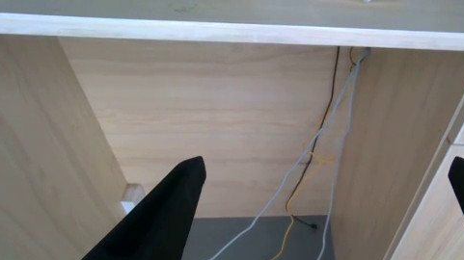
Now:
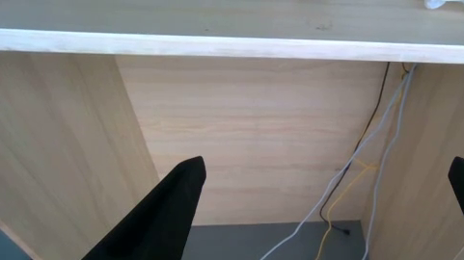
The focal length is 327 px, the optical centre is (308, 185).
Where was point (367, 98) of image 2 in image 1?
[320, 91]
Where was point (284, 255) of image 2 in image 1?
[248, 248]
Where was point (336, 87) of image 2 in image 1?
[287, 79]
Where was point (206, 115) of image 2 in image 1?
[161, 106]
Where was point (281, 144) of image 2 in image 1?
[239, 137]
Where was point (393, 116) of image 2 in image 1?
[347, 108]
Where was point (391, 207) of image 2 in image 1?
[347, 201]
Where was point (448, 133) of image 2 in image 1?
[384, 124]
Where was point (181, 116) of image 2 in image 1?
[136, 107]
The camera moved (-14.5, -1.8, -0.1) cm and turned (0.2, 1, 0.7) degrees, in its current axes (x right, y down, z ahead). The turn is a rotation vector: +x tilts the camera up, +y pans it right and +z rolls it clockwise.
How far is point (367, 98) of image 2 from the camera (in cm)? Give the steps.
In image 1: (320, 91)
Lens distortion: small
With the camera's turn undone = (320, 91) rotated by (-0.2, -1, -0.7) degrees = (313, 92)
Disparity in x = 313 − 367 = -54 px
Pixels from centre = 313 − 308 = 5 px
Depth = (focal length × move right − pixels from centre × move ahead) / disparity = (327 × (-14.5) − 5 × (-0.1)) / (-54) = (-4741.5 − (-0.5)) / (-54) = -4741 / (-54) = 87.8 cm
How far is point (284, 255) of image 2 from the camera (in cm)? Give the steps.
In image 1: (248, 248)
Lens distortion: small
With the camera's turn undone = (248, 248) rotated by (-0.2, -1, -0.7) degrees = (243, 250)
Disparity in x = 243 − 284 = -41 px
Pixels from centre = 243 − 308 = -65 px
Depth = (focal length × move right − pixels from centre × move ahead) / disparity = (327 × (-14.5) − (-65) × (-0.1)) / (-41) = (-4741.5 − 6.5) / (-41) = -4748 / (-41) = 115.8 cm
